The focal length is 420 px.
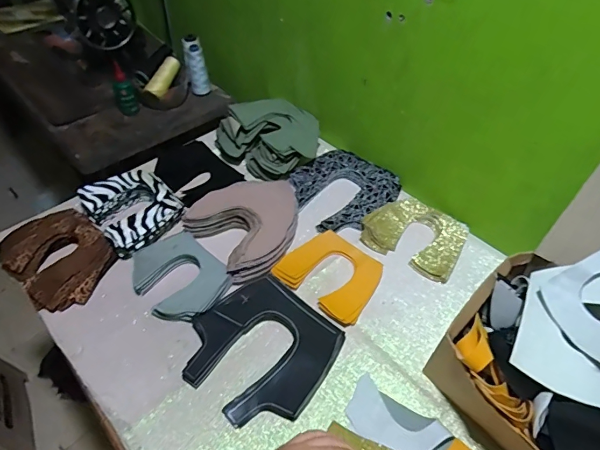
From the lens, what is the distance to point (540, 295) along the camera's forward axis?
0.494m

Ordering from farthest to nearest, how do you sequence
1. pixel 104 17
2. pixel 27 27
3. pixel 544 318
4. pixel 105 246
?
pixel 27 27
pixel 104 17
pixel 105 246
pixel 544 318

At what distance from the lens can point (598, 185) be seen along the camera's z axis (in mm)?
493

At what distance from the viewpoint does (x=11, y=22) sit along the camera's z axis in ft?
3.726

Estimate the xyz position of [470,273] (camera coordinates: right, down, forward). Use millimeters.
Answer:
(265, 75, 653)

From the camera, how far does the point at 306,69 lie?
828mm

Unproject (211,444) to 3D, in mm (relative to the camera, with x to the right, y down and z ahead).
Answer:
(-107, 264, 503)

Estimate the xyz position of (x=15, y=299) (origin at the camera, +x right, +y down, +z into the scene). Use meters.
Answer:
(-0.964, 0.252, 1.418)

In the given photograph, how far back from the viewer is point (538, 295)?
0.497 metres

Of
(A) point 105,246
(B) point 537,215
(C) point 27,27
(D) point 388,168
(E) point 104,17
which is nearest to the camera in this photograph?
(B) point 537,215

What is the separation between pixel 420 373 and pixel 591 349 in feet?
0.646

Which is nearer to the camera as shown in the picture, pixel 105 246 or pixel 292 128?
pixel 105 246

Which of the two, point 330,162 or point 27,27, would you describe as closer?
point 330,162

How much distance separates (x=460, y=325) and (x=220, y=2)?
0.863 m

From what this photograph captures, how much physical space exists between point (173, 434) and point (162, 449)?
0.020 m

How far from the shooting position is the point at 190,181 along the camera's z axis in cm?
80.5

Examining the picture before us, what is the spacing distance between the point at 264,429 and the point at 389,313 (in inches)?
9.35

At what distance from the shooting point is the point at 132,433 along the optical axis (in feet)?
1.656

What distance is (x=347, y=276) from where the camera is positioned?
25.81 inches

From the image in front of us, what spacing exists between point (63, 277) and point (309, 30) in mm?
595

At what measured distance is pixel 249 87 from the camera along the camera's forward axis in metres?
1.021

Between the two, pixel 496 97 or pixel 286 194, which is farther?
pixel 286 194

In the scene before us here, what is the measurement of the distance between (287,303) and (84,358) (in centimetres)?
28.5
